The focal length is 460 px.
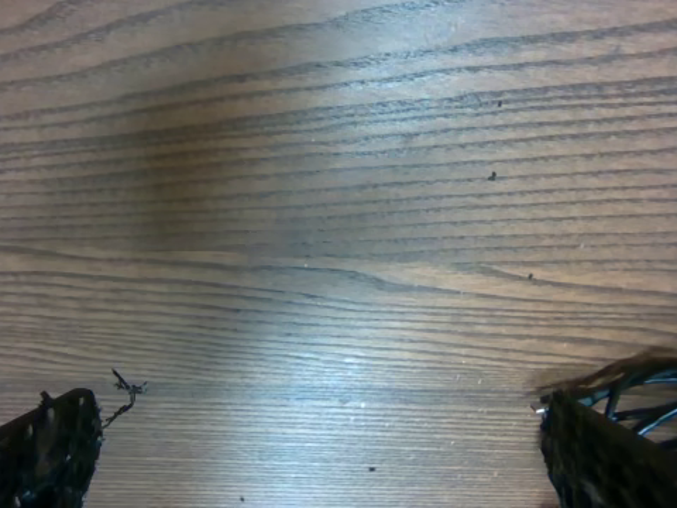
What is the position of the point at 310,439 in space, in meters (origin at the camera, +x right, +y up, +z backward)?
(-0.016, -0.104, -0.256)

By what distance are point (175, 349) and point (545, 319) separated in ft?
0.624

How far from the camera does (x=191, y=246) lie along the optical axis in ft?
0.693

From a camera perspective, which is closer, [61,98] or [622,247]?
[61,98]

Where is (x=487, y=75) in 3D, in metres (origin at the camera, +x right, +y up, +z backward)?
(0.063, 0.076, -0.195)

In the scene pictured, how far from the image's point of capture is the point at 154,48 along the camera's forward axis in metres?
0.182

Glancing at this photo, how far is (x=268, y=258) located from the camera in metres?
0.216

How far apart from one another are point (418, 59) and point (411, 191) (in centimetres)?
5.6

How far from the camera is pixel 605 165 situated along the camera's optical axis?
21.3cm

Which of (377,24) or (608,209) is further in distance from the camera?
(608,209)

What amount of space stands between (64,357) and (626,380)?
29.9 centimetres

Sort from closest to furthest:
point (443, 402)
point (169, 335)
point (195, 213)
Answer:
1. point (195, 213)
2. point (169, 335)
3. point (443, 402)

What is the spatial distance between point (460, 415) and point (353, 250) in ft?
0.386

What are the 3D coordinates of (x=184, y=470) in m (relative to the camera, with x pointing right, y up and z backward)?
(-0.088, -0.123, -0.257)

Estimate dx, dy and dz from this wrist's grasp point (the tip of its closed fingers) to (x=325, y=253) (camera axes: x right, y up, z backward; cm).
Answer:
(-0.3, 3.4, -12.2)

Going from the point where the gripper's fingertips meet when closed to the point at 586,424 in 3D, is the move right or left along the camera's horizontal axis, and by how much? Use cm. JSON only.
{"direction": "right", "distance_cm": 4.7}

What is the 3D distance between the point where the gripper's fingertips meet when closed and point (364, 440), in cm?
18.0

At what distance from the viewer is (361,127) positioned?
199mm

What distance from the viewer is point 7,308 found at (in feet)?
0.706

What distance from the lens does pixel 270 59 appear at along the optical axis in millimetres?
186

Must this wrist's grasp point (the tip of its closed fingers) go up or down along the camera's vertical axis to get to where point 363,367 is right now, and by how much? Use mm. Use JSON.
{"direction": "down", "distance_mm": 26}

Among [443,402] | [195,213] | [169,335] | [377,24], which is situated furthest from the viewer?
[443,402]

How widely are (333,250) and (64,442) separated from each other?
14.9 centimetres

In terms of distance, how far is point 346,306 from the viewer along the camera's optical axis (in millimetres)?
228

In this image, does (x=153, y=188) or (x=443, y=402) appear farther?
(x=443, y=402)

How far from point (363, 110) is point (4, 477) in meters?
0.172

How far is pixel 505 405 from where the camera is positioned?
0.258 meters
